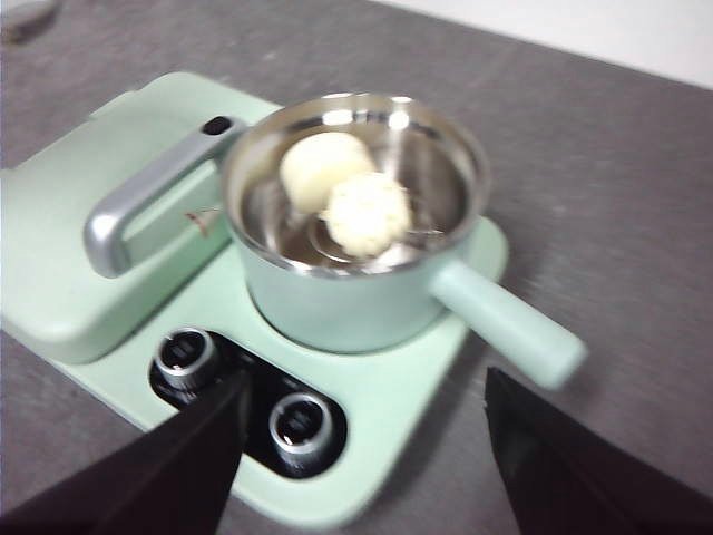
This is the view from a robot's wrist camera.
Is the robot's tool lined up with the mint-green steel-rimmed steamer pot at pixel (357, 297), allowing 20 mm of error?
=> No
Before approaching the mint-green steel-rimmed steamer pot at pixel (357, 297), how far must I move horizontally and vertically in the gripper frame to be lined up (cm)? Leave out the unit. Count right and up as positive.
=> (-0.5, -4.0)
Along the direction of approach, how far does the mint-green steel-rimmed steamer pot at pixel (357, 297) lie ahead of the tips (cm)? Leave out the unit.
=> 13.9
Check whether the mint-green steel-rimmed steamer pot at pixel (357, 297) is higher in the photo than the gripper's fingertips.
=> Yes
